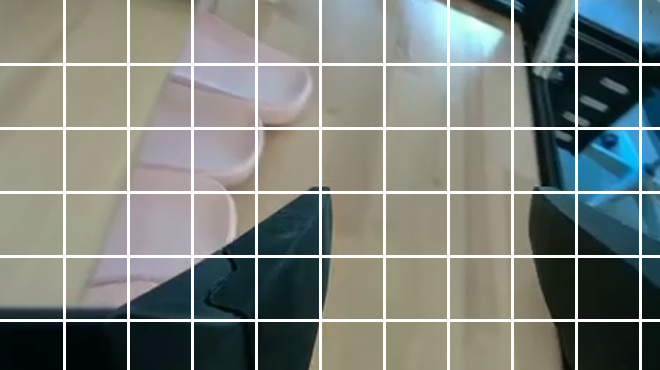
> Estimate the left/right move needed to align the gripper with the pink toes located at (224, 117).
From here, 13.1 cm left.
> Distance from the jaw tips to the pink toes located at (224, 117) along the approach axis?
29.9 cm from the fingertips.
